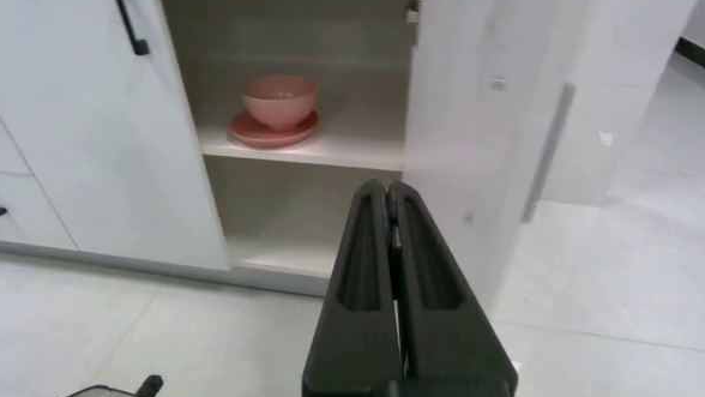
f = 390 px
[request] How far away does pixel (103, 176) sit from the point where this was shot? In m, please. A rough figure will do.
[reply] 0.79 metres from the camera.
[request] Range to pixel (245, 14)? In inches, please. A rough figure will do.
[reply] Its depth is about 42 inches.
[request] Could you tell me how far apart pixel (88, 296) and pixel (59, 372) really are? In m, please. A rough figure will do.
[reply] I get 0.19 metres.
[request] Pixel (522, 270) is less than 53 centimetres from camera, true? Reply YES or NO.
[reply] NO
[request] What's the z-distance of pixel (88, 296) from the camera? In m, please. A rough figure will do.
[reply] Its depth is about 0.97 metres.
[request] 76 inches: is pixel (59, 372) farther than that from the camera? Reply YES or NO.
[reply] NO
